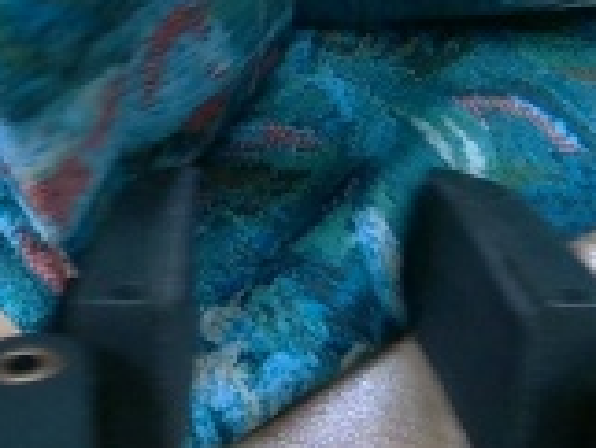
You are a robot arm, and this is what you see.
What's the distance from my viewpoint to the spot at pixel (175,57)?

96 mm

The spot at pixel (353,398) is how far from the camera?

106 mm

Can the camera see the cloth right now? (Y/N)

Y

